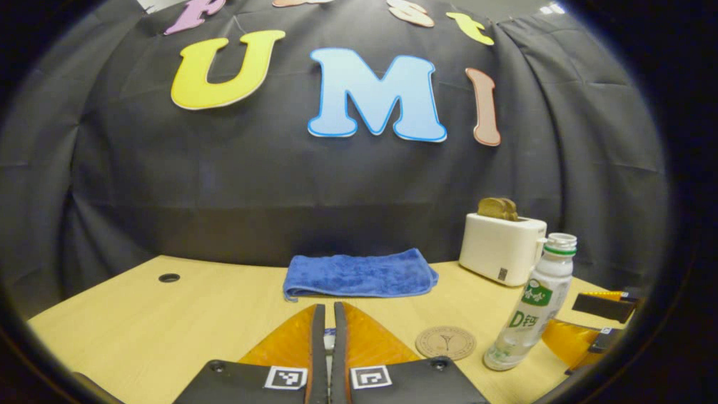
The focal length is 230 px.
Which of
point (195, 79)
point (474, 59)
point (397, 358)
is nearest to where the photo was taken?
point (397, 358)

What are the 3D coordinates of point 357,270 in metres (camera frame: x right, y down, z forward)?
(0.001, 0.188, 0.521)

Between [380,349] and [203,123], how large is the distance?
66.4cm

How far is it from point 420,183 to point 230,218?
527 millimetres

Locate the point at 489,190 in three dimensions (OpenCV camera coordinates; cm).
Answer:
(43.3, -4.1, 65.8)

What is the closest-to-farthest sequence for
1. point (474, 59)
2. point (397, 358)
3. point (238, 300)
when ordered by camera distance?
point (397, 358), point (238, 300), point (474, 59)

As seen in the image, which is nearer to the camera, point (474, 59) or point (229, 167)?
point (229, 167)

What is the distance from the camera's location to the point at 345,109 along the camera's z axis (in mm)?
563

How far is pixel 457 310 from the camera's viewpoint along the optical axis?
0.383 m

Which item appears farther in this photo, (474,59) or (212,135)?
(474,59)

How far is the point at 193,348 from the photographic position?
19.6cm

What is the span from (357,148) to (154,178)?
23.08 inches

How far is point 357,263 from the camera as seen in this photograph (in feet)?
1.841

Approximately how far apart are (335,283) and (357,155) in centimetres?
35.9

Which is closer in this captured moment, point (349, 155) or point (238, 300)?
point (238, 300)

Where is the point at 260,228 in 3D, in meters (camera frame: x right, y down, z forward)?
(-0.256, 0.078, 0.544)

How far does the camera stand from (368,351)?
0.265 feet

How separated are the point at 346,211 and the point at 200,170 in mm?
416

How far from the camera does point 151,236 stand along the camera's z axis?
0.467m

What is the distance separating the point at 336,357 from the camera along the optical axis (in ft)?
0.244

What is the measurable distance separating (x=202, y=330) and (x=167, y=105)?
0.672 meters

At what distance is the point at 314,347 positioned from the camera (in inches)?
3.18

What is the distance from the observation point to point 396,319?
36.5cm
